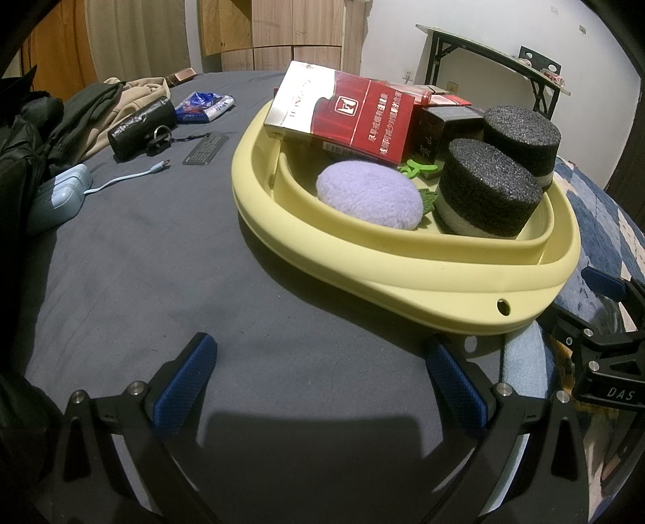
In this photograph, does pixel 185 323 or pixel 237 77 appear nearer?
pixel 185 323

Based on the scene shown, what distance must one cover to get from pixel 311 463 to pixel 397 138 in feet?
0.56

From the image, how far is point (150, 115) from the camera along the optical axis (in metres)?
0.19

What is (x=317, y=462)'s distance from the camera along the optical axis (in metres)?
0.08

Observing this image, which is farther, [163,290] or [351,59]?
[351,59]

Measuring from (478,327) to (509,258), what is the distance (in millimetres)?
42

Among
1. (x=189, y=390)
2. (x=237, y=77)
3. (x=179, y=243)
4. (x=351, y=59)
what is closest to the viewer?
(x=189, y=390)

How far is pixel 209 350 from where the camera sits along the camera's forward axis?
0.09m

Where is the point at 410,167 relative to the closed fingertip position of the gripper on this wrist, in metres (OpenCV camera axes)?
(0.064, -0.107, 0.022)

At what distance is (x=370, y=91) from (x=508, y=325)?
14.8cm

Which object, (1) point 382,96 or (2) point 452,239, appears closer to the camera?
(2) point 452,239

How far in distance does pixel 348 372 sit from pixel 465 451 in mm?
69

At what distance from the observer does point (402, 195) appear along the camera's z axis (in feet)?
0.39

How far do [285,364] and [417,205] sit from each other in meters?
0.10

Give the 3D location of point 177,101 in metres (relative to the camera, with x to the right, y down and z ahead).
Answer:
(-0.231, -0.281, 0.286)

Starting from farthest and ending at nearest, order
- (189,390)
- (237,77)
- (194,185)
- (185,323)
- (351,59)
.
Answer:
(351,59), (237,77), (194,185), (185,323), (189,390)

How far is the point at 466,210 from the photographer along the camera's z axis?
11.5cm

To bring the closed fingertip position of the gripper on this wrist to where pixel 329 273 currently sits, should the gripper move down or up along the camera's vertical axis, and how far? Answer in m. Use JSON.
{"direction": "up", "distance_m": 0.034}

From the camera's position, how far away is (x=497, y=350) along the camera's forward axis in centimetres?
10.0

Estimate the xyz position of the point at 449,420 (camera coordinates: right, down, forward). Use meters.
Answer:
(0.058, 0.065, 0.084)

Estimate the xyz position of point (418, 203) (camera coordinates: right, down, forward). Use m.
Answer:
(0.053, -0.037, 0.122)

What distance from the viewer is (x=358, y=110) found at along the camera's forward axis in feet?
0.41

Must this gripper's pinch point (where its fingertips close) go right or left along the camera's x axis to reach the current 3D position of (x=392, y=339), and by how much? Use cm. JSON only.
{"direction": "right", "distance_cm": 3.4}

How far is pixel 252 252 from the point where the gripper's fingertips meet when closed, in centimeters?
5.8

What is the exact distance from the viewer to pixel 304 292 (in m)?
0.12

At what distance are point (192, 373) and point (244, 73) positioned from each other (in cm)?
52.4

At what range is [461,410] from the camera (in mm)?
69
